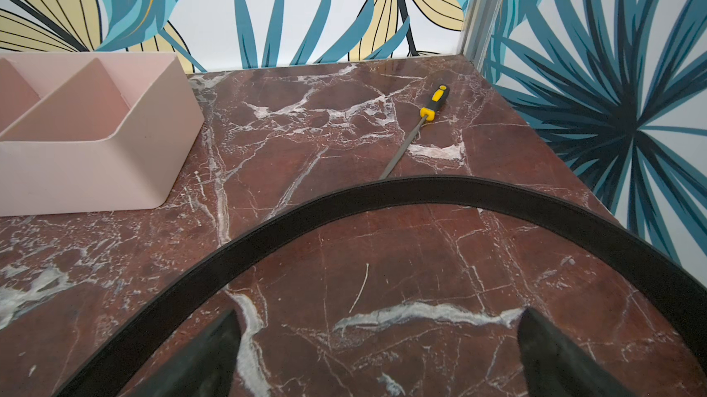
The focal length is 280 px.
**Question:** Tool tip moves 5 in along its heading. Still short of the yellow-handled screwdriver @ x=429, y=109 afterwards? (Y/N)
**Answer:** Y.

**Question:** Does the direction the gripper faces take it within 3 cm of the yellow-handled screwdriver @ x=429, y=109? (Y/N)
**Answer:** N.

